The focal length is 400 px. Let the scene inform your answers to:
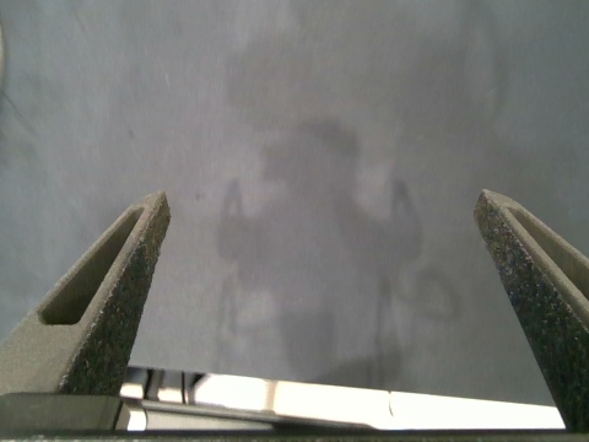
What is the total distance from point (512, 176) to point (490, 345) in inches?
4.69

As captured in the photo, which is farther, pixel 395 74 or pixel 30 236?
pixel 30 236

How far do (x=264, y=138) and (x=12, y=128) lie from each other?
0.16 meters

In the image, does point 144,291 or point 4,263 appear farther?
point 4,263

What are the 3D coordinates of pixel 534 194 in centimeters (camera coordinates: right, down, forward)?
(15.4, -1.7, 25.8)

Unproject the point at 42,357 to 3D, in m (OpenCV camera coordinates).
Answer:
(-0.044, 0.024, 0.068)

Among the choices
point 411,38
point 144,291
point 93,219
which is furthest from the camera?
point 93,219

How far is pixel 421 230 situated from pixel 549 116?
103 millimetres

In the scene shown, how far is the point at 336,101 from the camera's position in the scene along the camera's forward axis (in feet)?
0.81

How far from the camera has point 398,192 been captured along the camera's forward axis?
258 millimetres

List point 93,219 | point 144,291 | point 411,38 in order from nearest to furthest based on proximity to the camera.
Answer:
1. point 144,291
2. point 411,38
3. point 93,219

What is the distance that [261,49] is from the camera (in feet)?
0.79

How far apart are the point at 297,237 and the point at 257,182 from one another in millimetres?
45

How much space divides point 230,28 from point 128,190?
121 mm

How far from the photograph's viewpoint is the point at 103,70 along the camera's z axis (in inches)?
9.54

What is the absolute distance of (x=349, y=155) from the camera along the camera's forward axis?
25.3 centimetres

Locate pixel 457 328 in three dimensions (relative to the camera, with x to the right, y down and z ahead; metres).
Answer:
(0.113, 0.075, 0.279)

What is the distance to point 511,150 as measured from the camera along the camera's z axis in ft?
0.83

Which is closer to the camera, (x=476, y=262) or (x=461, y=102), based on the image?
(x=461, y=102)

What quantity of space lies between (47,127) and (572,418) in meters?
0.29

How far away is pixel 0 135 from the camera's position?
251mm

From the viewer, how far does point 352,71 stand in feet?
0.79

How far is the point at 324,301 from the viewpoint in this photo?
0.28 meters
